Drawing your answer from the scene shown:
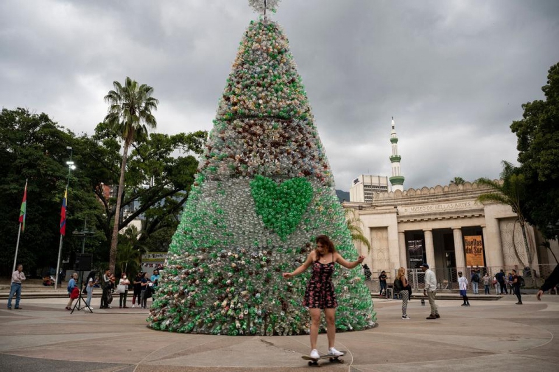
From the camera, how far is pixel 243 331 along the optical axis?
6.64 metres

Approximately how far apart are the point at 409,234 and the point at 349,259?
3299cm

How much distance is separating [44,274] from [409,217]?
38.1 m

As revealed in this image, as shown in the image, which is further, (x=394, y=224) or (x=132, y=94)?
(x=394, y=224)

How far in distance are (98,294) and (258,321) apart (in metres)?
22.2

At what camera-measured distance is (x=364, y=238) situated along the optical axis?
29906 millimetres

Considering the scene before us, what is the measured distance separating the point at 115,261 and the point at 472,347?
31.3 meters

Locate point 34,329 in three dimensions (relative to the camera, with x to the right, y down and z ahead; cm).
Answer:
(-492, 288, 753)

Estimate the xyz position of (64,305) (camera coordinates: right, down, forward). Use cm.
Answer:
(-888, 494, 1551)

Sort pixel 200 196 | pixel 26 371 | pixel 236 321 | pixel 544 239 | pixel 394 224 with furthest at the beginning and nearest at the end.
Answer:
pixel 394 224
pixel 544 239
pixel 200 196
pixel 236 321
pixel 26 371

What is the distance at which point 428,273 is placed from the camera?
10672 millimetres

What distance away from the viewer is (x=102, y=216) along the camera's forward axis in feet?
113

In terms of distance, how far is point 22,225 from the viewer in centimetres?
2830

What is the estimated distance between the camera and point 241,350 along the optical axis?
5270 millimetres

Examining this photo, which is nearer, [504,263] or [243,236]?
[243,236]

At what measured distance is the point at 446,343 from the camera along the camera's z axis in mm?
5879

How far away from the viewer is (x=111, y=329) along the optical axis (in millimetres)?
7887

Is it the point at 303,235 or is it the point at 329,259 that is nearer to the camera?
the point at 329,259

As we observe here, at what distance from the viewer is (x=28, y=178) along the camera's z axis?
30.5 meters

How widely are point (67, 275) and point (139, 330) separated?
120 feet

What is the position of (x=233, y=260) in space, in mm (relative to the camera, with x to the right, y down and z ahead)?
(-845, 1372, 6871)

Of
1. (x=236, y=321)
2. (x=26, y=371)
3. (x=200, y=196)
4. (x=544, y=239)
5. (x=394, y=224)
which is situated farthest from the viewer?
(x=394, y=224)

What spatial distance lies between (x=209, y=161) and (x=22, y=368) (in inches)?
185
